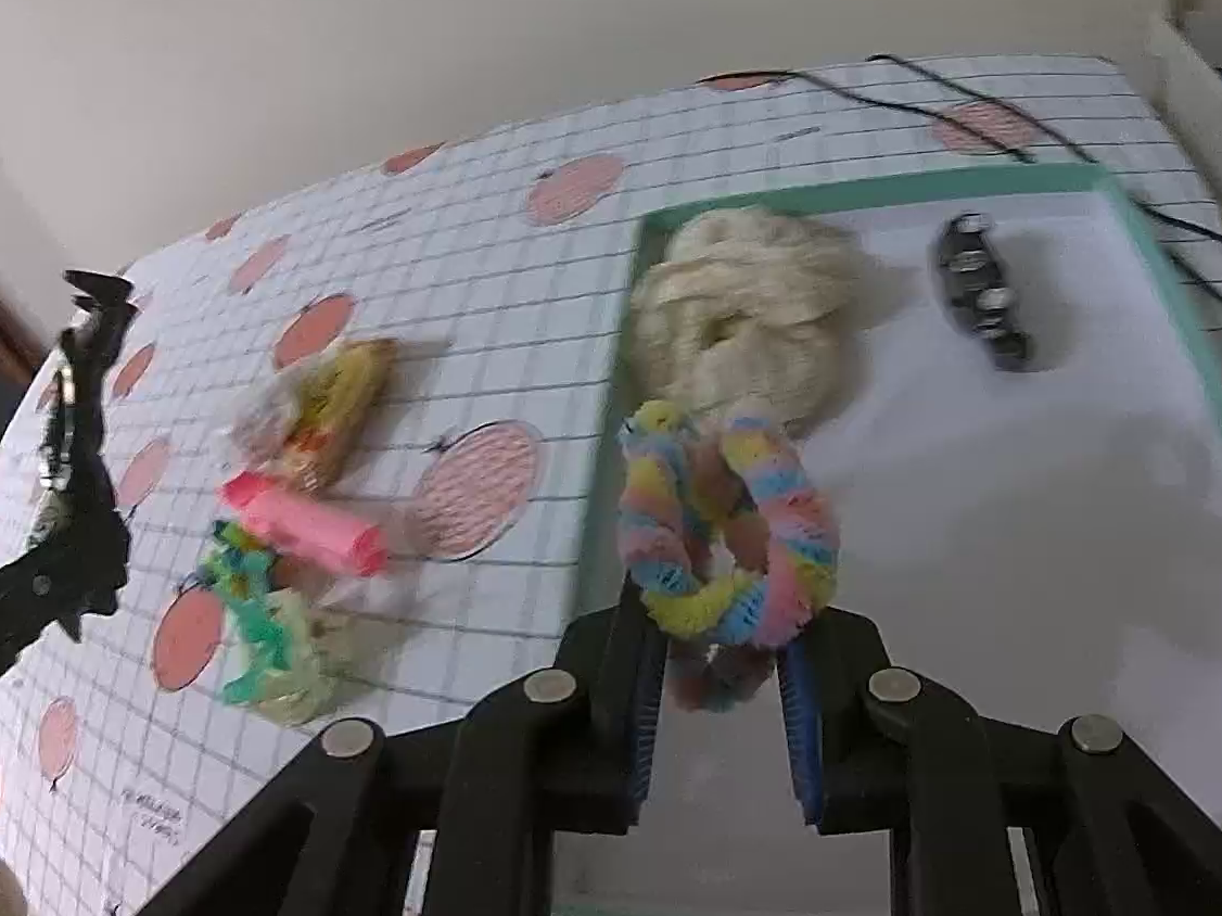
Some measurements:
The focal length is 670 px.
1. With depth measured from the camera, does `depth(the rainbow scrunchie seen at (666, 522)) > depth(the cream scrunchie seen at (745, 288))` hold?
no
2. Should the operator aim the camera further right or left to push the tray seen at (1070, 537) out of the frame sooner?
left
3. If this were one lens of a stereo pair, which would show the smaller disparity between left and right images: the cream scrunchie seen at (745, 288) or the rainbow scrunchie seen at (666, 522)?
the cream scrunchie
